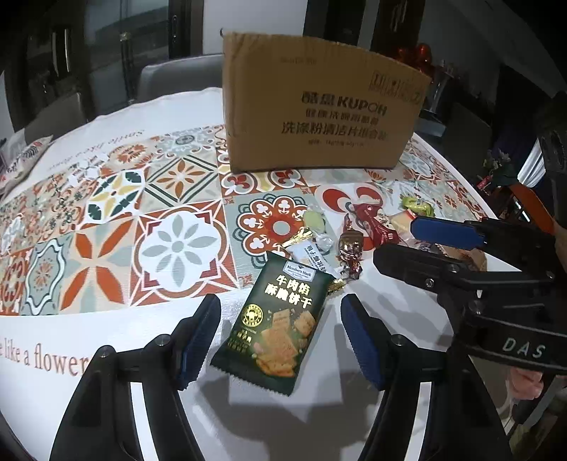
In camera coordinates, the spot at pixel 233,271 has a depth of 0.162 meters.
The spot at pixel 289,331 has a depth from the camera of 0.123 meters.
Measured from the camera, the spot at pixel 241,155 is 0.210 meters away.
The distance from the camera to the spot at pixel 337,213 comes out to 0.210 meters.
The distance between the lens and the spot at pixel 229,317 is 0.140 meters.
